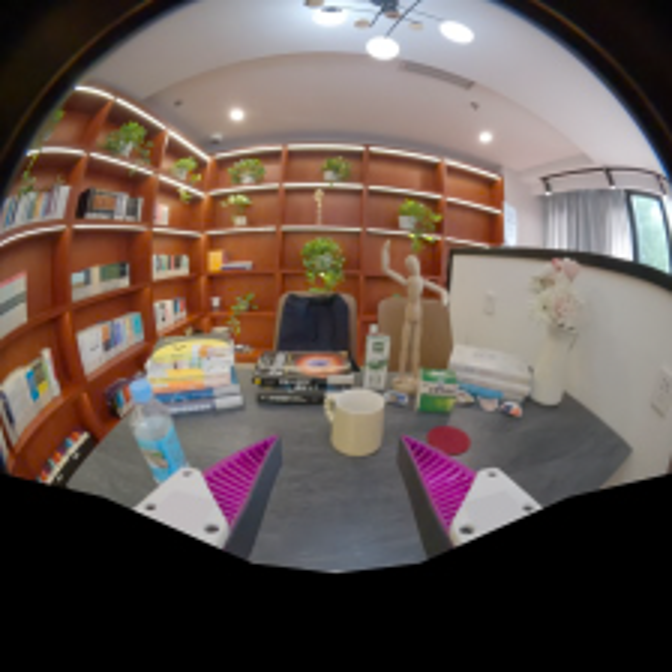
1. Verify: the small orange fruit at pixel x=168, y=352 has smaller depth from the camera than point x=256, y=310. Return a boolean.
No small orange fruit visible.
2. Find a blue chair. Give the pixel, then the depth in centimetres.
x=316, y=325, 121 centimetres
